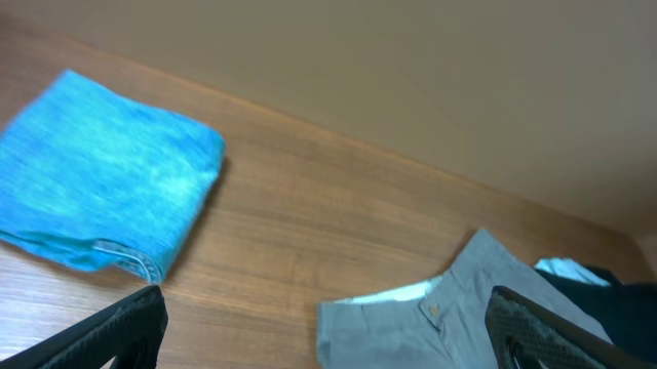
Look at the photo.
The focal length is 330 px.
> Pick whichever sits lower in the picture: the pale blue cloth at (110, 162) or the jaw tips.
the jaw tips
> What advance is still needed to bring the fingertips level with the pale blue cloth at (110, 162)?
about 30.4 cm
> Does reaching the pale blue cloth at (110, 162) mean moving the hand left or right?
left
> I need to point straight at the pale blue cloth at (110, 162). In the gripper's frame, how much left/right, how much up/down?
left 26.9 cm, down 8.1 cm
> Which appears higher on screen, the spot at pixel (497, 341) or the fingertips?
the fingertips
